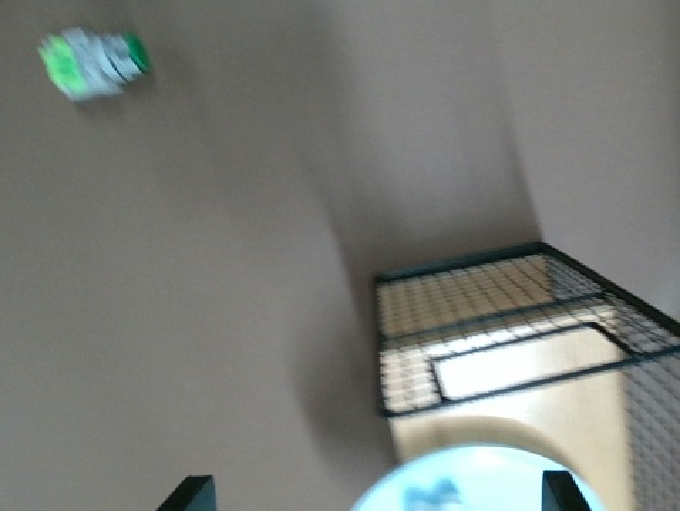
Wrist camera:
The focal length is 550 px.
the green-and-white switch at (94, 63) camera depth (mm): 402
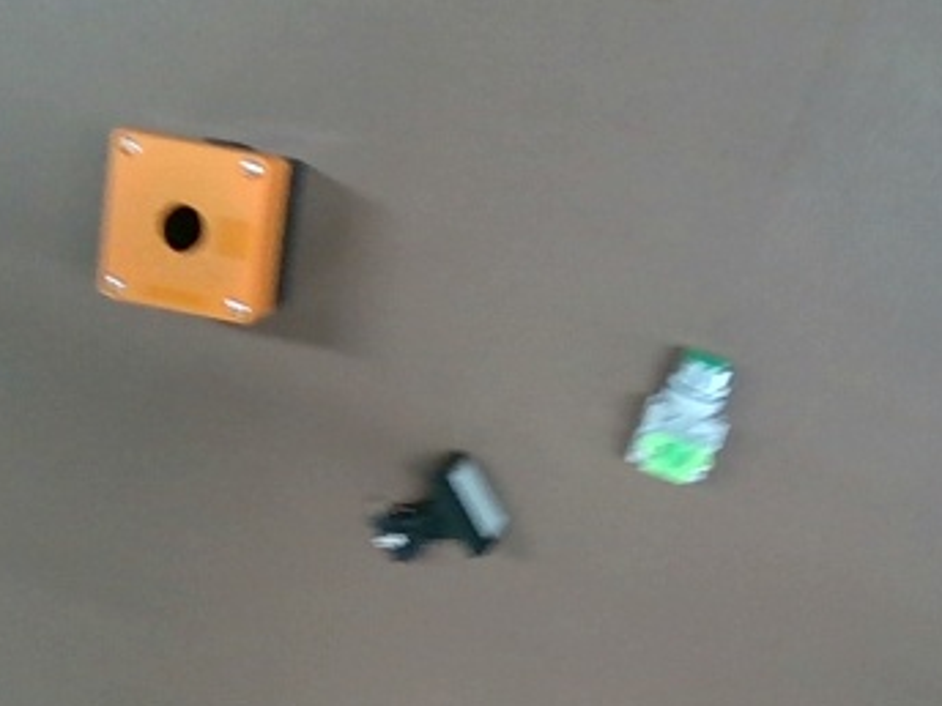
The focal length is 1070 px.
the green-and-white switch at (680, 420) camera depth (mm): 529
